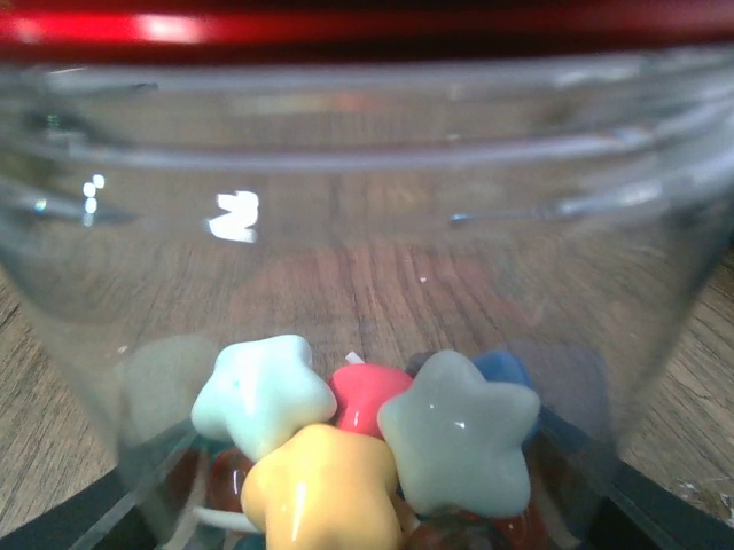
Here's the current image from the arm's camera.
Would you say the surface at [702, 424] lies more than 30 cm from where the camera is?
no

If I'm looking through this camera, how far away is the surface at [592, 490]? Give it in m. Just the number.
0.065

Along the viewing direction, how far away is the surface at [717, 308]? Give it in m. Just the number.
0.176

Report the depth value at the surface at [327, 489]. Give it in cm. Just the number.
5.7

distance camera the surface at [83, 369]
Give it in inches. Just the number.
6.0

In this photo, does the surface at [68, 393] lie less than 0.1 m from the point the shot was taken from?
no

